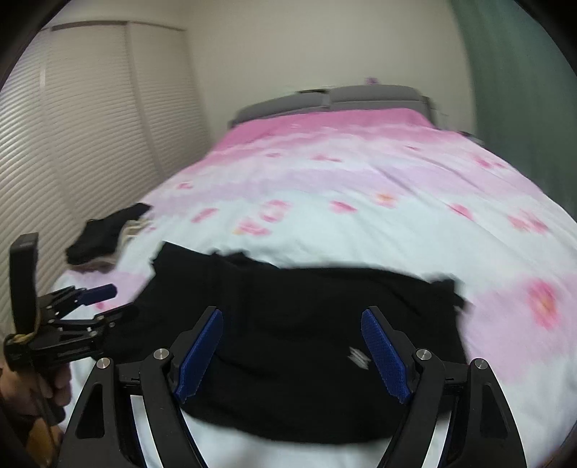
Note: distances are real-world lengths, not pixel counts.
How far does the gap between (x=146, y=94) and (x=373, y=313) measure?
224.8cm

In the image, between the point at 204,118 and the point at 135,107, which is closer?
the point at 135,107

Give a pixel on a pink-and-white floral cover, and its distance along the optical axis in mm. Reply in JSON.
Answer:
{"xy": [360, 187], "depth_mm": 494}

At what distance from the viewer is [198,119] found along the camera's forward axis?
6.755 feet

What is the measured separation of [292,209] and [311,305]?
217mm

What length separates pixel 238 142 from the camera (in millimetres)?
1418

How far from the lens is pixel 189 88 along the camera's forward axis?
181.1 centimetres

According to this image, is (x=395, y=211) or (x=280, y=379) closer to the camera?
(x=280, y=379)

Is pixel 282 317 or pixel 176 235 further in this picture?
pixel 176 235

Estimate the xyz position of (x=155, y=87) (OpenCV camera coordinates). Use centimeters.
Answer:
(-125.2, -149.3, 135.7)

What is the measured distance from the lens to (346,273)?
0.294 meters

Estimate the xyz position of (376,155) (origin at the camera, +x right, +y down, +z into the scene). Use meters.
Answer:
(0.272, -0.295, 0.623)

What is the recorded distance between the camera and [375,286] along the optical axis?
26.5 centimetres

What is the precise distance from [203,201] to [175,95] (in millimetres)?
1954

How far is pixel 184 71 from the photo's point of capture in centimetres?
166.1

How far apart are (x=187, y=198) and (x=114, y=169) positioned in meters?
1.077

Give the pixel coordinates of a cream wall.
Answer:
(288,46)

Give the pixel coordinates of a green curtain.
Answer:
(523, 90)

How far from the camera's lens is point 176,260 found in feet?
1.342

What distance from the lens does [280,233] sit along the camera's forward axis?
402 mm
